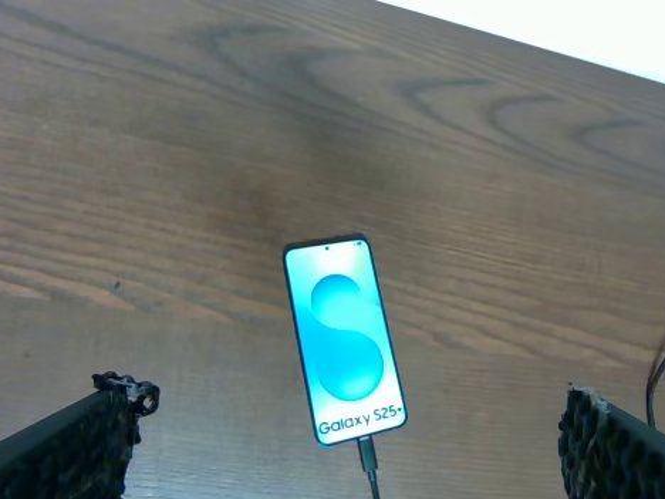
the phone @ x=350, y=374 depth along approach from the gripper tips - 0.219 m.
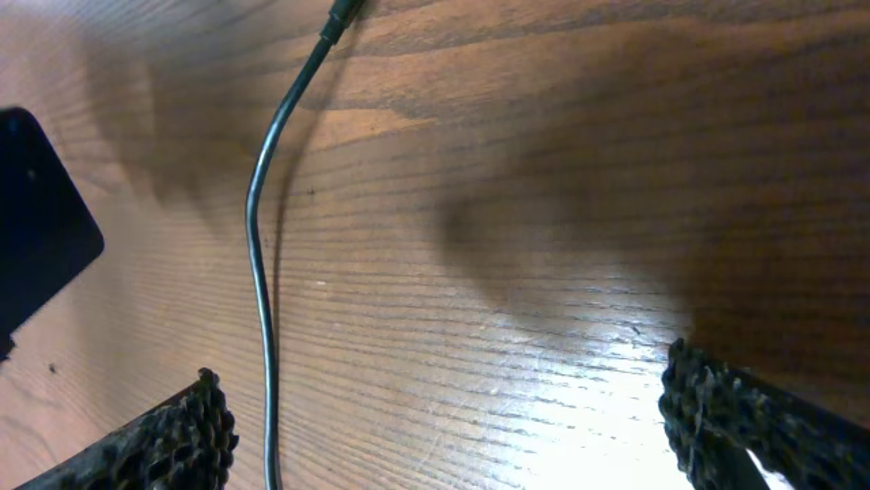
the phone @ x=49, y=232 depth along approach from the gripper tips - 0.106 m.
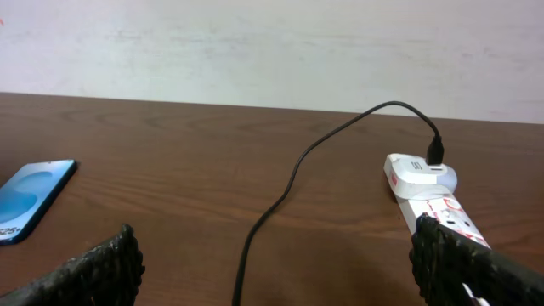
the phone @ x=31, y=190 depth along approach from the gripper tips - 0.233 m.
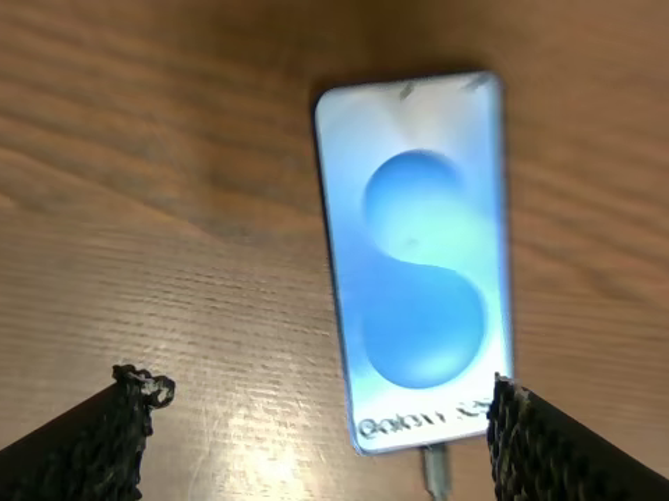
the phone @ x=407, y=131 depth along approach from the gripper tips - 0.110 m.
